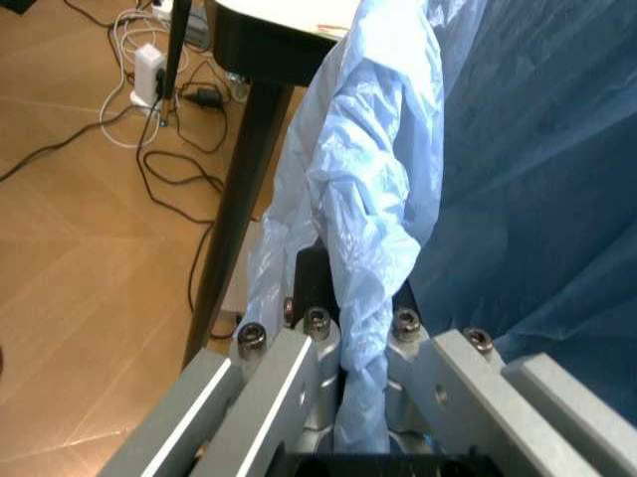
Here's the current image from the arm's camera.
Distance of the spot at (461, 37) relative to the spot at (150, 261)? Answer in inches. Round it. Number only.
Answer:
37
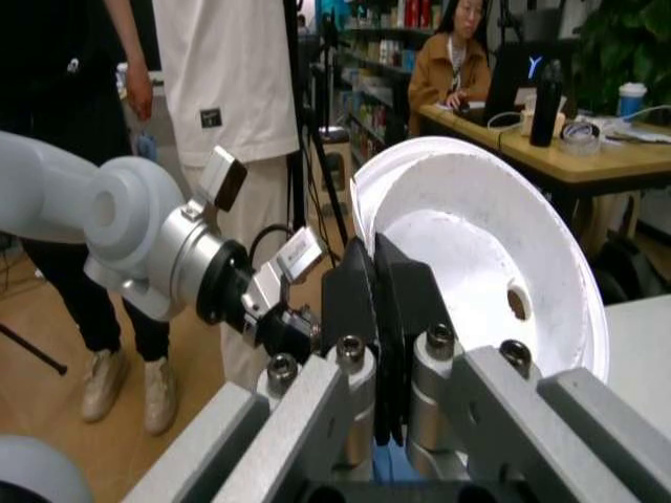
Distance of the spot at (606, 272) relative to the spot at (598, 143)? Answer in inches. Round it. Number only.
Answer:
31
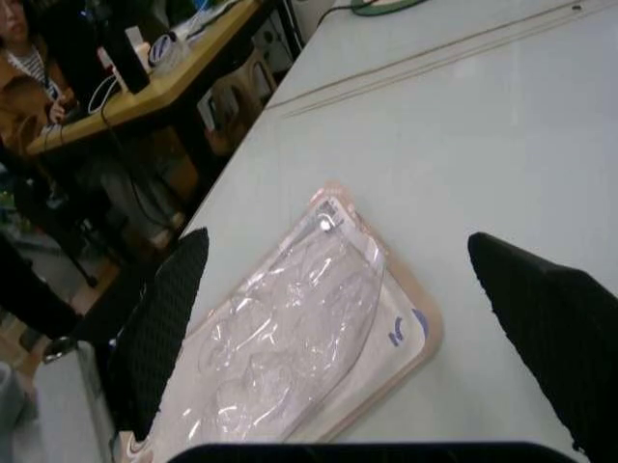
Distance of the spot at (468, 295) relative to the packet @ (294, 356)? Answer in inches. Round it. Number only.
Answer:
3
